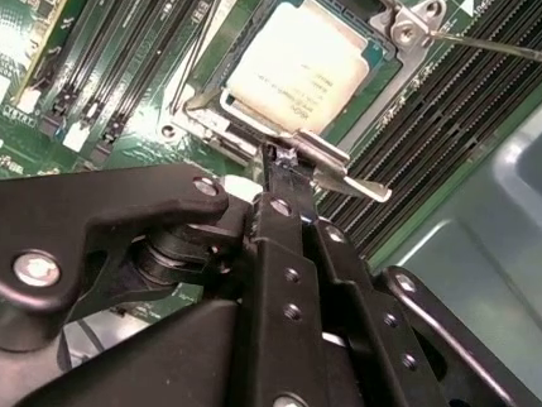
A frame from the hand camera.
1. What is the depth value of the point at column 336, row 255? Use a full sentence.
The point at column 336, row 255 is at a depth of 11.8 cm.
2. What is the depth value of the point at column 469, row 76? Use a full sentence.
The point at column 469, row 76 is at a depth of 19.6 cm.
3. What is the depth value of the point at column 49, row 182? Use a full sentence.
The point at column 49, row 182 is at a depth of 8.5 cm.
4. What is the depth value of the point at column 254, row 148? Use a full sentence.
The point at column 254, row 148 is at a depth of 20.2 cm.
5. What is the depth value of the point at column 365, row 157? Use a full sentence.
The point at column 365, row 157 is at a depth of 21.0 cm.
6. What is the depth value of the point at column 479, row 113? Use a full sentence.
The point at column 479, row 113 is at a depth of 20.4 cm.
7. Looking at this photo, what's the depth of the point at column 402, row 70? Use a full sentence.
The point at column 402, row 70 sits 19.4 cm from the camera.
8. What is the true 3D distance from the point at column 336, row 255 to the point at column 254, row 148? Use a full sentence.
The Euclidean distance from the point at column 336, row 255 to the point at column 254, row 148 measures 9.4 cm.
